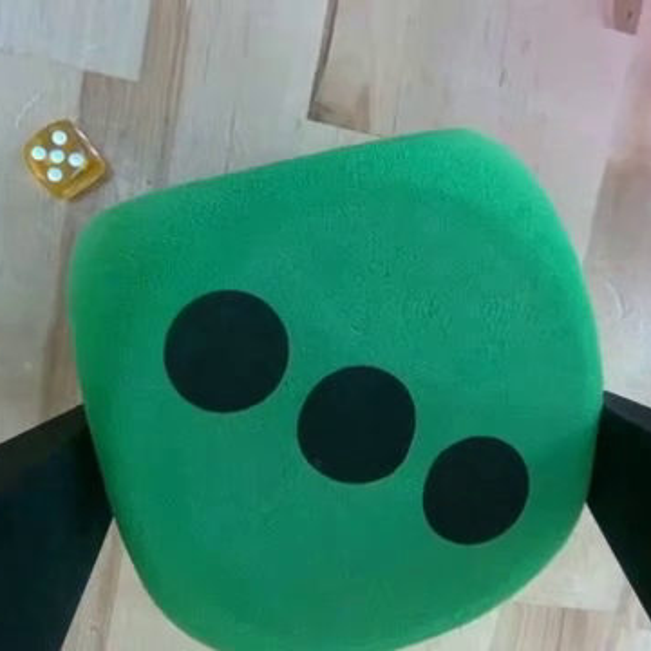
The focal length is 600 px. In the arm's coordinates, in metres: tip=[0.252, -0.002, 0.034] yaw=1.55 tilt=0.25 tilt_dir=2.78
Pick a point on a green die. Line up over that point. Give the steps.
Green die: pixel (333, 315)
Spot straight below the gripper: (363, 423)
Offset right in the image ≈ -0.008 m
Offset up in the image ≈ 0.022 m
Image right, in the arm's axes = (cos(yaw), sin(yaw)) = (cos(1.55), sin(1.55)) = (0.021, 1.000)
Image up, in the arm's axes = (-sin(yaw), cos(yaw)) = (-1.000, 0.021)
Move = offset right × image right + offset up × image up = -0.008 × (0.021, 1.000) + 0.022 × (-1.000, 0.021) = (-0.022, -0.008) m
Target = tip + move = (0.252, -0.002) + (-0.022, -0.008) = (0.230, -0.010) m
Length of the move = √((-0.022)² + (-0.008)²) = 0.023 m
Already lined up (within 0.02 m)? 0.023 ≥ 0.02, so no
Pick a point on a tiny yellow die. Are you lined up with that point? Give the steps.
Tiny yellow die: pixel (64, 160)
Spot straight below the gripper: (363, 423)
Offset right in the image ≈ -0.064 m
Offset up in the image ≈ 0.053 m
Image right, in the arm's axes = (cos(yaw), sin(yaw)) = (cos(1.55), sin(1.55)) = (0.021, 1.000)
Image up, in the arm's axes = (-sin(yaw), cos(yaw)) = (-1.000, 0.021)
Move = offset right × image right + offset up × image up = -0.064 × (0.021, 1.000) + 0.053 × (-1.000, 0.021) = (-0.054, -0.063) m
Target = tip + move = (0.252, -0.002) + (-0.054, -0.063) = (0.198, -0.065) m
Length of the move = √((-0.054)² + (-0.063)²) = 0.083 m
Lined up (within 0.02 m)? 0.083 ≥ 0.02, so no
